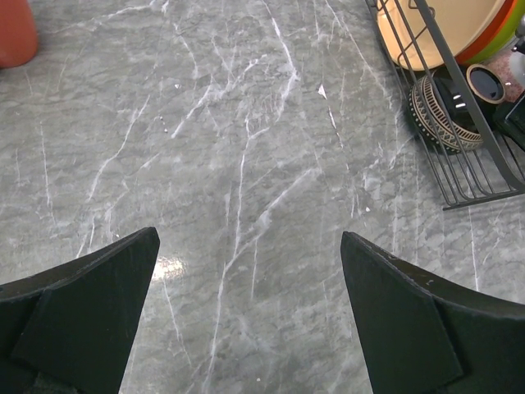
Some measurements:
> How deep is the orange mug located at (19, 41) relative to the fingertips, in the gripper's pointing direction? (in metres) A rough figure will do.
Something like 0.23 m.
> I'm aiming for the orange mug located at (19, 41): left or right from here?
The answer is left.
